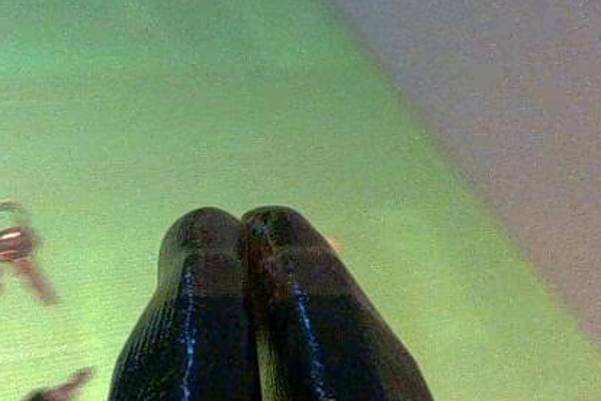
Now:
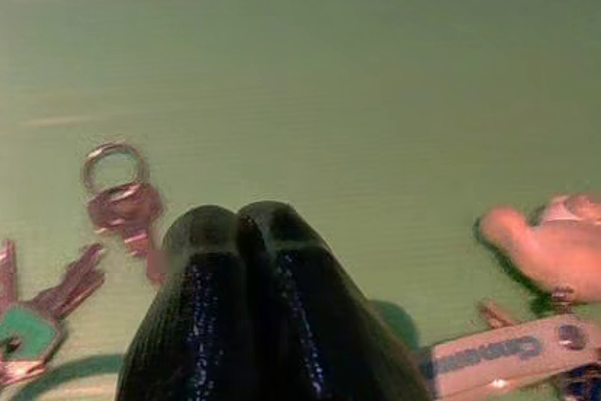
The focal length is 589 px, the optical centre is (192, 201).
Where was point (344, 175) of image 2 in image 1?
[154, 218]
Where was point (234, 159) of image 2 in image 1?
[82, 211]
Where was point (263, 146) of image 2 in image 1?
[101, 202]
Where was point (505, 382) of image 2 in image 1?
hidden
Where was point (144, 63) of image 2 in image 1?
[17, 150]
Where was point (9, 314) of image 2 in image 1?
out of view
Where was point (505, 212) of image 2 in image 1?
hidden
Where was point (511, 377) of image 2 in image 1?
hidden
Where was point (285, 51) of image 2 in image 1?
[114, 142]
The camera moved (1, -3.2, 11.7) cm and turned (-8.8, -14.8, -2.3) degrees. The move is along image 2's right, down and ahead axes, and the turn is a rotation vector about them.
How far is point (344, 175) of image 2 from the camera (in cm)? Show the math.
Same point in image 1: (154, 218)
Lens distortion: small
With the camera's turn undone = (154, 218) rotated by (8.8, 14.8, 2.3) degrees = (309, 128)
Parallax in y = 128 - 175 = -47 px
Pixels from centre = 128 - 201 = -73 px
Depth = (focal length * move down - pixels from centre * move ahead) / parallax = (589 * (-3.2) - (-73) * 11.7) / (-47) = (-1884.8 - (-854.1)) / (-47) = -1030.7 / (-47) = 21.9 cm
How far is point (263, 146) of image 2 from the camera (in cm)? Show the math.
Same point in image 1: (101, 202)
Lens distortion: small
With the camera's turn undone = (101, 202) rotated by (8.8, 14.8, 2.3) degrees = (256, 110)
Parallax in y = 110 - 146 = -36 px
Pixels from centre = 110 - 201 = -91 px
Depth = (focal length * move down - pixels from centre * move ahead) / parallax = (589 * (-3.2) - (-91) * 11.7) / (-36) = (-1884.8 - (-1064.7)) / (-36) = -820.1 / (-36) = 22.8 cm
